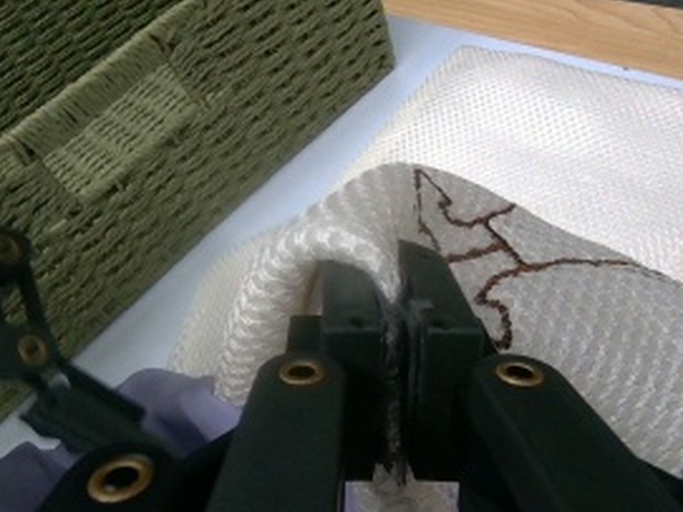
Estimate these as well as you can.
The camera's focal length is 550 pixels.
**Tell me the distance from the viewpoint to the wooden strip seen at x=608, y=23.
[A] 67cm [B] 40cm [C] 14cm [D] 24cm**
B

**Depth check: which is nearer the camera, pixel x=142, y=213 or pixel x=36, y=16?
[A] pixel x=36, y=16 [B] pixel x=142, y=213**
B

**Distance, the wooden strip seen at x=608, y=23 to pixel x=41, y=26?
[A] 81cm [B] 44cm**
B

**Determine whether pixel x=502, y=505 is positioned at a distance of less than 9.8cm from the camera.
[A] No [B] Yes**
B

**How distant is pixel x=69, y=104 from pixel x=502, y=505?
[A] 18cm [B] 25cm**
B

